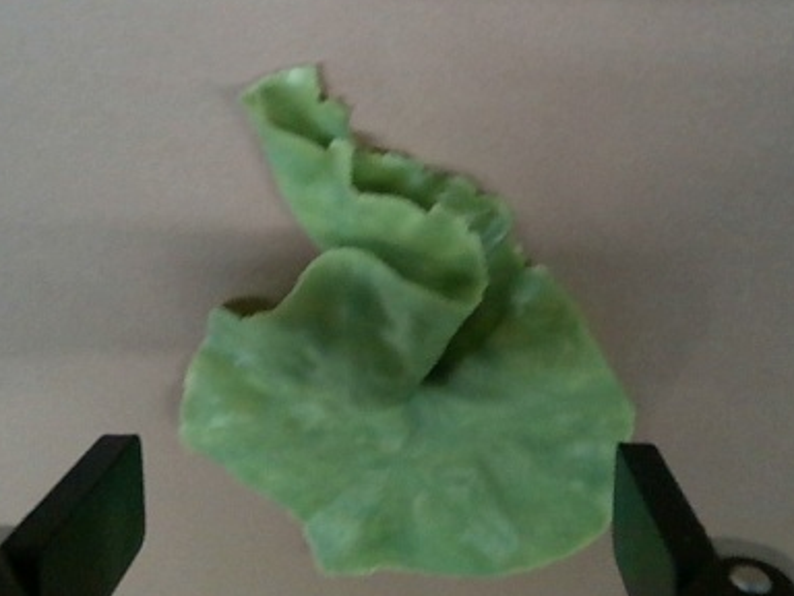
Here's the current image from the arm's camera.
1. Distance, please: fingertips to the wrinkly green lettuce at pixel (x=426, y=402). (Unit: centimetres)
about 3.4 cm
